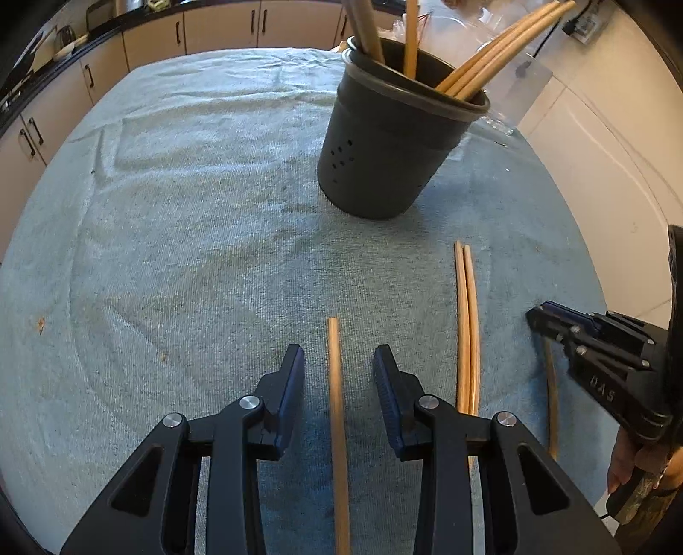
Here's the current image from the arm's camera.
* **farthest of the holder located at <384, 150> and the cloth located at <192, 235>:** the cloth
* **point <314, 130> distance from lens:** 20.0 cm
* **range to the lone stick located at <337, 427>:** 11.6 cm
* **nearest pick (point <235, 291>, point <393, 206>):** point <235, 291>
